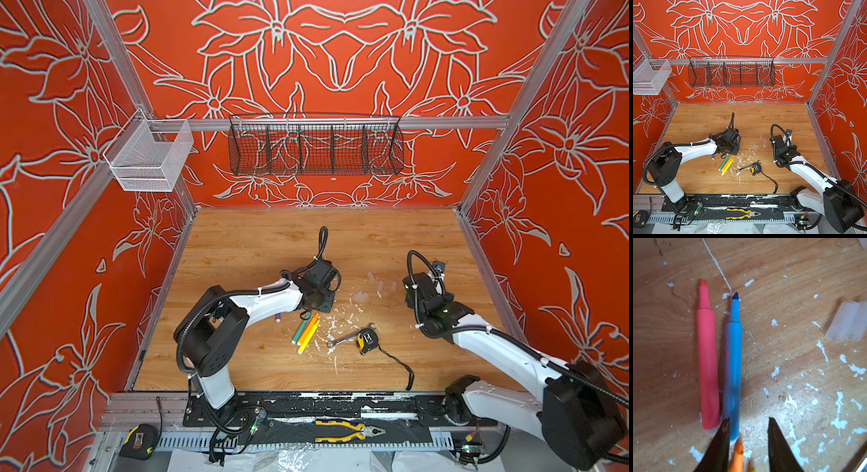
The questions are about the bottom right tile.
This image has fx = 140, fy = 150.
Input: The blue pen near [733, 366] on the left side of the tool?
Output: yes
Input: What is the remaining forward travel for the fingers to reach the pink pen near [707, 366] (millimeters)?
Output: Something like 36 millimeters.
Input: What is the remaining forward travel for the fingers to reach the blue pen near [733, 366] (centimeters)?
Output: I'd say 3.6 centimeters.
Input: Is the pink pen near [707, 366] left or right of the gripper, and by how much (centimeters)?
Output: About 3.2 centimeters to the left, I think.
